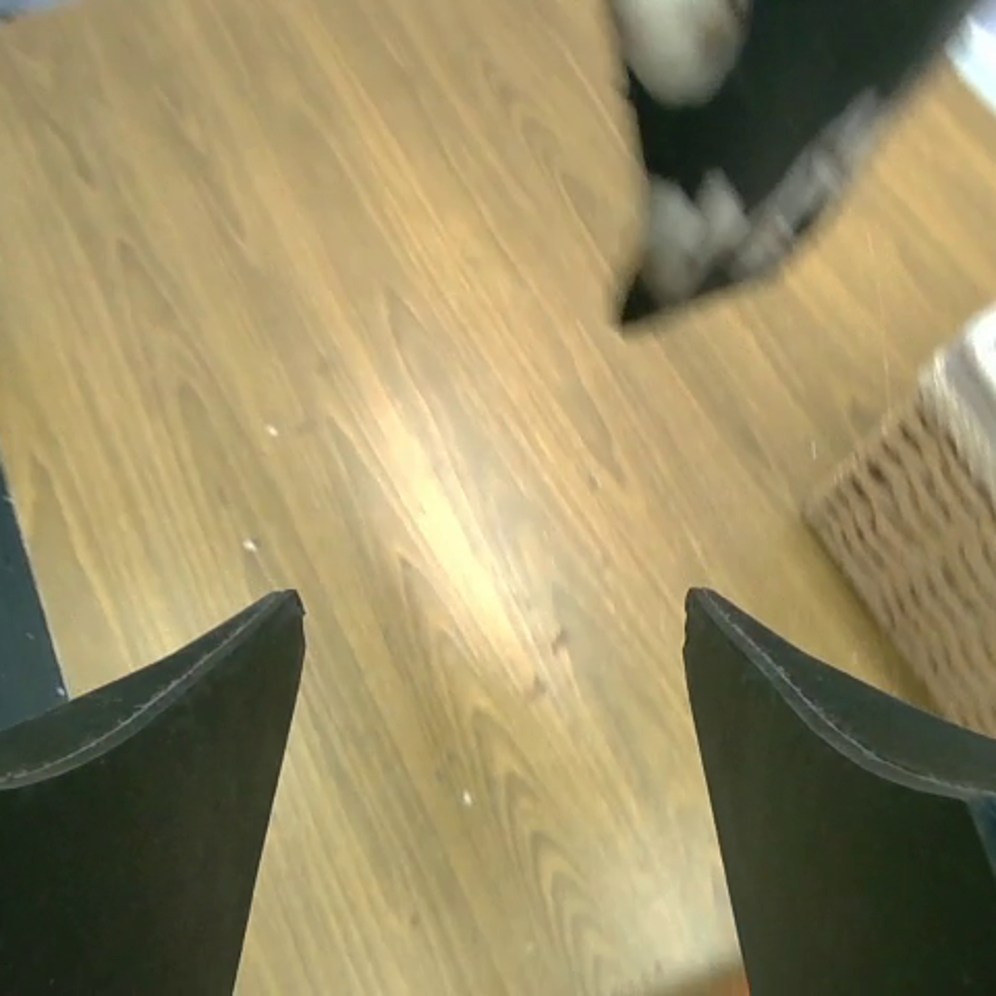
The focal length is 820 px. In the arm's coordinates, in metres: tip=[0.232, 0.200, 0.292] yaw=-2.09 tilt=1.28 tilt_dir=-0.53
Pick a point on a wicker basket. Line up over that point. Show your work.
Wicker basket: pixel (978, 528)
Spot straight below the gripper: (497, 767)
Gap right in the image: about 0.198 m
Gap up in the image: about 0.079 m
Image right, in the arm's axes = (cos(yaw), sin(yaw)) = (cos(-2.09), sin(-2.09)) = (-0.496, -0.868)
Image up, in the arm's axes = (-sin(yaw), cos(yaw)) = (0.868, -0.496)
Move = gap right * image right + gap up * image up = 0.198 * (-0.496, -0.868) + 0.079 * (0.868, -0.496) = (-0.030, -0.211) m
Target = tip + move = (0.232, 0.200) + (-0.030, -0.211) = (0.202, -0.011) m
Distance to move = sqrt((-0.030)^2 + (-0.211)^2) = 0.213 m
Lined up already (within 0.02 m)? 0.213 >= 0.02, so no
